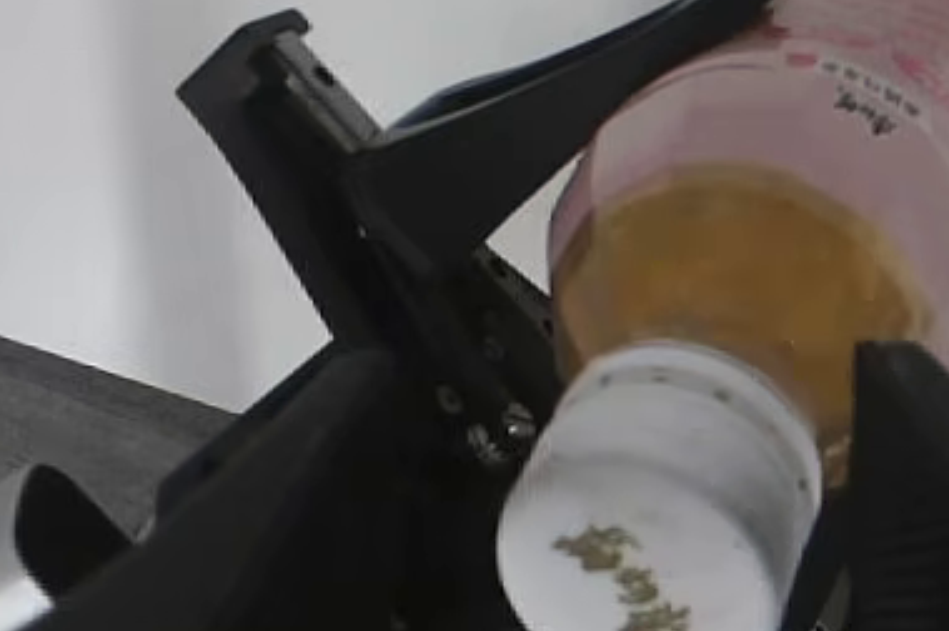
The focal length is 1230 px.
Does the end effector have to travel left to line up with the bottle seen at 779,209?
No.
